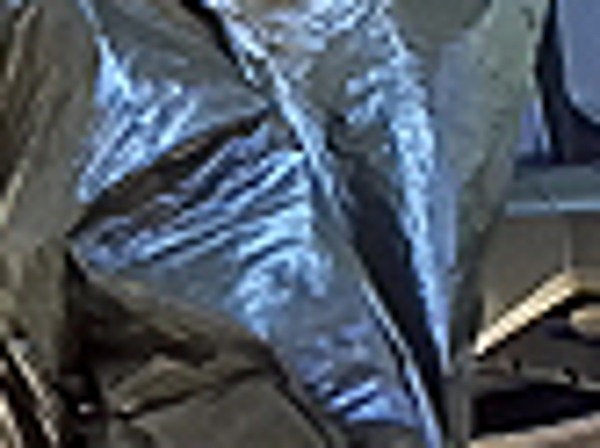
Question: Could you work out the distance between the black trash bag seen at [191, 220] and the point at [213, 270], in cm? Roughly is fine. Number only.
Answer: 1

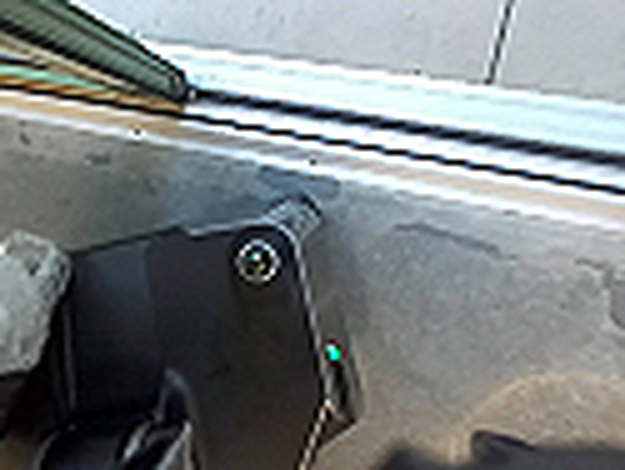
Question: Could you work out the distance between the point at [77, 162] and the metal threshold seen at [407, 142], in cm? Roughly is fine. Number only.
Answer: 69

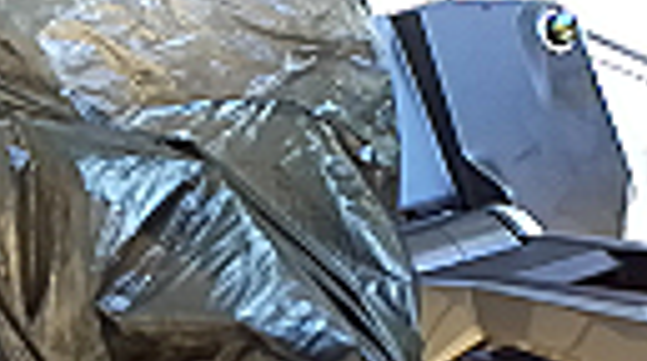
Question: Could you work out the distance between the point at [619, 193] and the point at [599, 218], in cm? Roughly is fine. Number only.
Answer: 5

